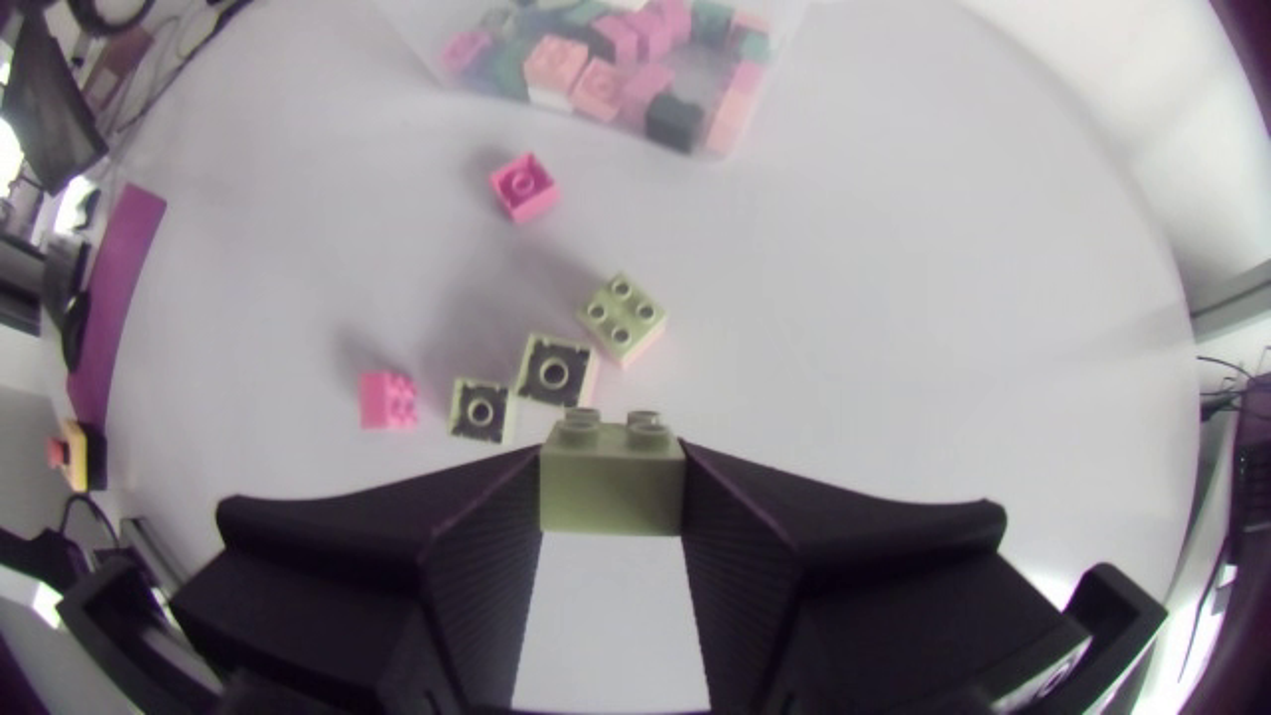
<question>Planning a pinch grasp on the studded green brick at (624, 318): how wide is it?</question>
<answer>1.4 inches</answer>
